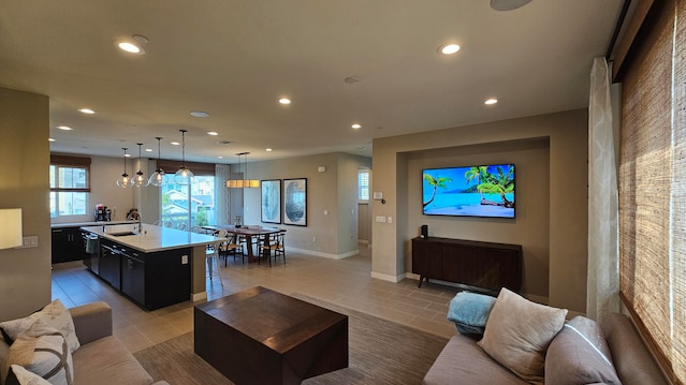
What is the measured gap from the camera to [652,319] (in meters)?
1.53

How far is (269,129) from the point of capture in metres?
4.64

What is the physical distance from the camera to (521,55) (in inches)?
87.5

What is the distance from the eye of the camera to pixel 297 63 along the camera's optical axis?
2.32m

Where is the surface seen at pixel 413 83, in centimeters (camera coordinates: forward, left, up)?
(274, -66, 101)

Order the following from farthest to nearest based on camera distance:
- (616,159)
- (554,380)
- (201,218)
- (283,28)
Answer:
1. (201,218)
2. (616,159)
3. (283,28)
4. (554,380)

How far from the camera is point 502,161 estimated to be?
14.9ft

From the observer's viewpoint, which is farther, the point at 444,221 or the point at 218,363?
the point at 444,221

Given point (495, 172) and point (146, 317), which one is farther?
point (495, 172)

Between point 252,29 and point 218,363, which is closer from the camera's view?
point 252,29

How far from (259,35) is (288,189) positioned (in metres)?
6.49

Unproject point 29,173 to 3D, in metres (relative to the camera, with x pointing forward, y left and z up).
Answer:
(2.96, 3.15, 0.19)

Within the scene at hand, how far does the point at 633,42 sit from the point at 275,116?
11.0 feet

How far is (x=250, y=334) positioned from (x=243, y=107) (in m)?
2.45

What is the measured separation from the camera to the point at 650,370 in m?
1.33

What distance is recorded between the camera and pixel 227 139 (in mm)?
5553

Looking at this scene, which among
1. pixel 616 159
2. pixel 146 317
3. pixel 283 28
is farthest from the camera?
pixel 146 317

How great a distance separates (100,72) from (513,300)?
3.75 meters

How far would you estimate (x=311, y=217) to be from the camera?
7783mm

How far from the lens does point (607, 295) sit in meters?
2.14

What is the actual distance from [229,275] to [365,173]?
488cm

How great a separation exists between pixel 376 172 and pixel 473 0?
3.95 m

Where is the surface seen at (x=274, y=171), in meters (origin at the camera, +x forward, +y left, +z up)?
(8.62, 2.01, 0.63)
